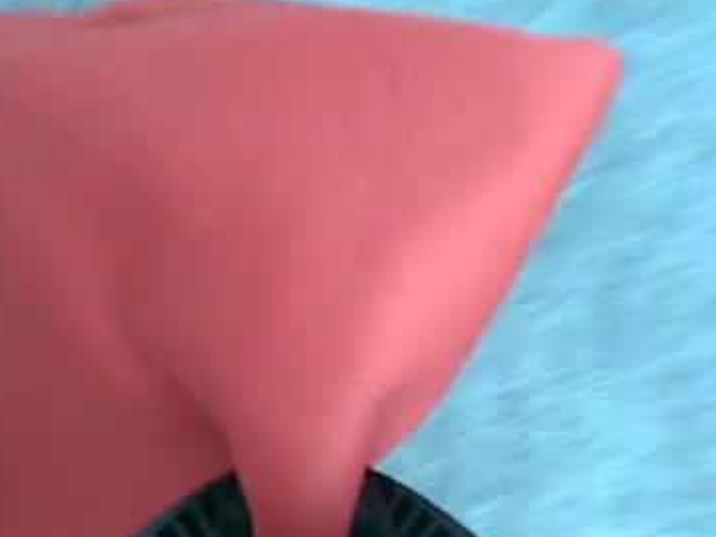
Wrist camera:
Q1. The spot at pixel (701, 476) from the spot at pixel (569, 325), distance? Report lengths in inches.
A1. Roughly 1.7 in in a straight line.

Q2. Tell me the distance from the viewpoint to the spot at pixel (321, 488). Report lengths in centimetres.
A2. Roughly 12.4 cm from the viewpoint.

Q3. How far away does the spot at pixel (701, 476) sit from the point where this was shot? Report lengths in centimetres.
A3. Somewhere near 19.4 cm.

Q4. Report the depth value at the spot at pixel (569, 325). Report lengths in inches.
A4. Looks like 7.9 in.

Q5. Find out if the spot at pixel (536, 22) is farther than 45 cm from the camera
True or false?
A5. False.

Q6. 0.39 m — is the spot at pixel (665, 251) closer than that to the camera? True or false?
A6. True.

